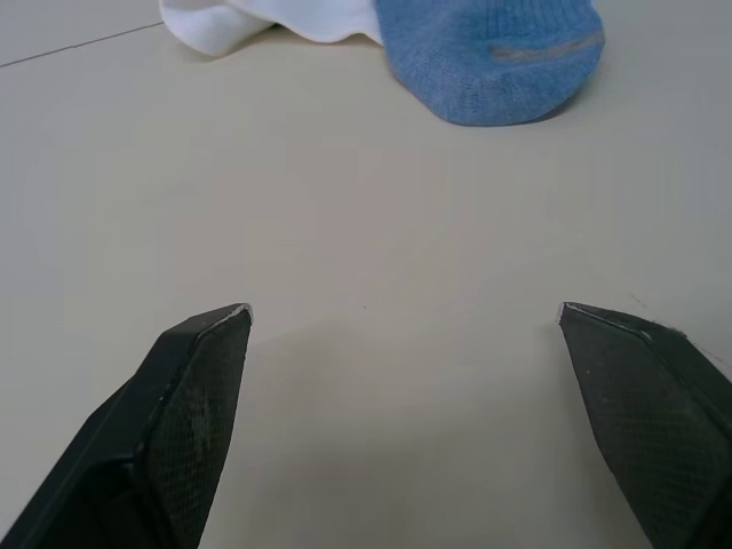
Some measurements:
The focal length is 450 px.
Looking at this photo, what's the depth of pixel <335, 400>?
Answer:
It's 10.6 cm away.
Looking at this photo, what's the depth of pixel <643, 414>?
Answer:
It's 7.1 cm away.
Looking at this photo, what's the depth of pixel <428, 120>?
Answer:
It's 17.1 cm away.
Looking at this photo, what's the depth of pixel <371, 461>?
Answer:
It's 9.3 cm away.
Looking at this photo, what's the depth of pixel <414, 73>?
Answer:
It's 17.9 cm away.
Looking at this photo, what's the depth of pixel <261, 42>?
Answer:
It's 23.7 cm away.
